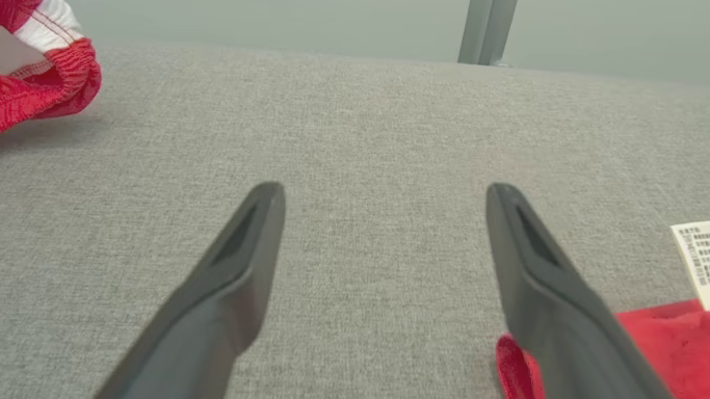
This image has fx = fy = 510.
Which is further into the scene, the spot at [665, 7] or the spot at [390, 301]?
the spot at [665, 7]

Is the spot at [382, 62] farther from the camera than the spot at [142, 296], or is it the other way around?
the spot at [382, 62]

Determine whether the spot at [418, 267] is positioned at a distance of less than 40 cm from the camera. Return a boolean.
true

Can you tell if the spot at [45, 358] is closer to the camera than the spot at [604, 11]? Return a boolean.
true

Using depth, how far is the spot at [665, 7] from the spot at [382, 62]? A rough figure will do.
about 53 cm

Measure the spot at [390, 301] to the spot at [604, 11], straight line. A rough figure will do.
about 67 cm

